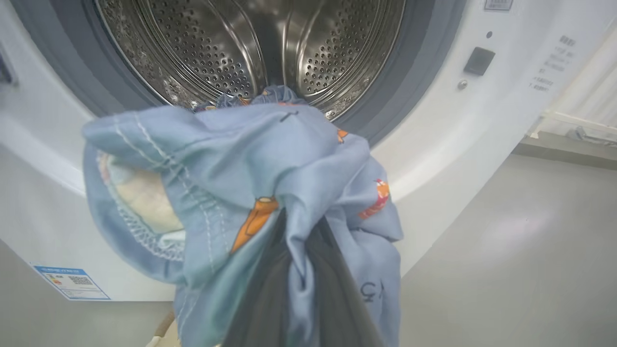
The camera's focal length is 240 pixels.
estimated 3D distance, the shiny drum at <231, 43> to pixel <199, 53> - 0.08 m.
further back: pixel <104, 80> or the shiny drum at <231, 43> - The shiny drum at <231, 43>.
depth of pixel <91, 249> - 0.29 m.
